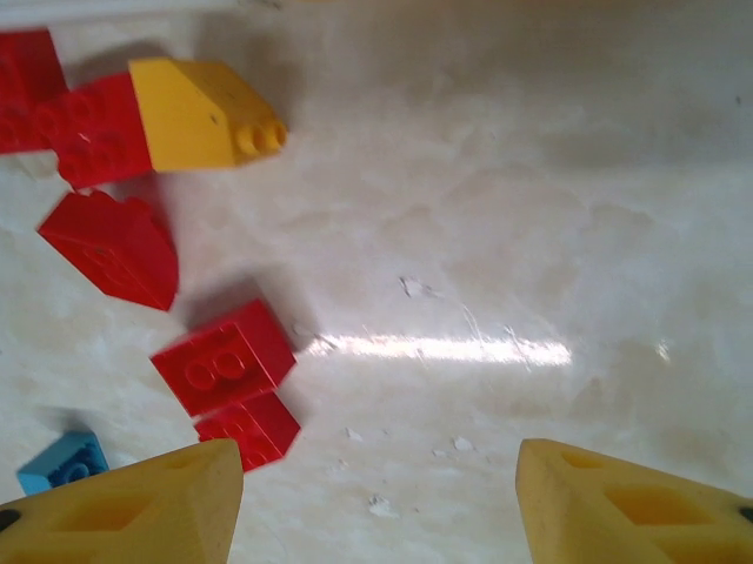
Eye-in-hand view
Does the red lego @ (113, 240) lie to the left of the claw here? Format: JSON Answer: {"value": true}
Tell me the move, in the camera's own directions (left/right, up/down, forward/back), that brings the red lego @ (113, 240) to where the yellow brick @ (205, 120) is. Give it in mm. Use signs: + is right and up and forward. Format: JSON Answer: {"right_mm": 40, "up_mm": 32, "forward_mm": -24}
